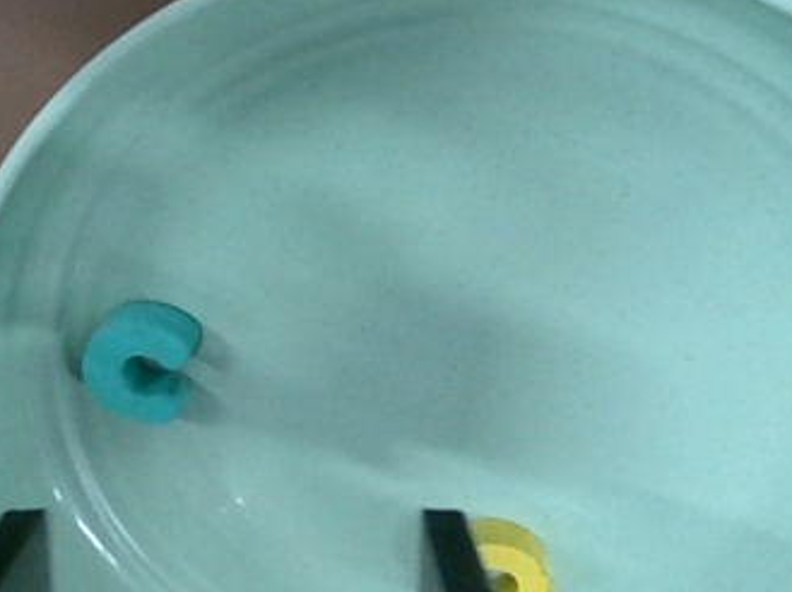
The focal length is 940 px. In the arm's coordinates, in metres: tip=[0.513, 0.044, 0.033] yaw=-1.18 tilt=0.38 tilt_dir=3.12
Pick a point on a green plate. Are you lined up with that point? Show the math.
Green plate: at (668, 237)
Where the gripper would land: (268, 421)
Error right in the image ≈ 0.074 m
Error up in the image ≈ 0.046 m
Image right, in the arm's axes = (cos(yaw), sin(yaw)) = (cos(-1.18), sin(-1.18)) = (0.381, -0.925)
Image up, in the arm's axes = (-sin(yaw), cos(yaw)) = (0.925, 0.381)
Move = error right × image right + error up × image up = 0.074 × (0.381, -0.925) + 0.046 × (0.925, 0.381) = (0.071, -0.051) m
Target = tip + move = (0.513, 0.044) + (0.071, -0.051) = (0.584, -0.007) m
Distance to move = √(0.071² + (-0.051)²) = 0.087 m
Lined up (within 0.02 m)? 0.087 ≥ 0.02, so no
